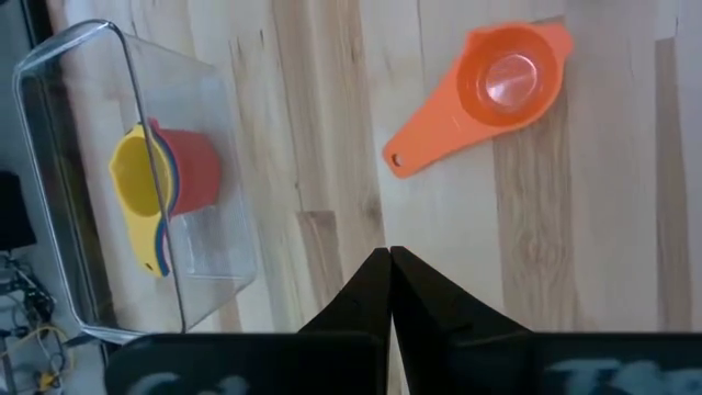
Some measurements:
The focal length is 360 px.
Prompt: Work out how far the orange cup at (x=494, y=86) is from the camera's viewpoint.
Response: I'd estimate 22.3 cm.

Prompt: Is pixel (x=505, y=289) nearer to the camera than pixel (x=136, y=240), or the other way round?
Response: pixel (x=505, y=289)

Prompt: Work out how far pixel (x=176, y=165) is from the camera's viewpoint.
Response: Approximately 29.4 cm.

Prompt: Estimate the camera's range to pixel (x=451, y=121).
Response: Looks like 22.7 cm.

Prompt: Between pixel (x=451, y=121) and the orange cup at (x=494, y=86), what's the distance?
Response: Approximately 3.4 cm.

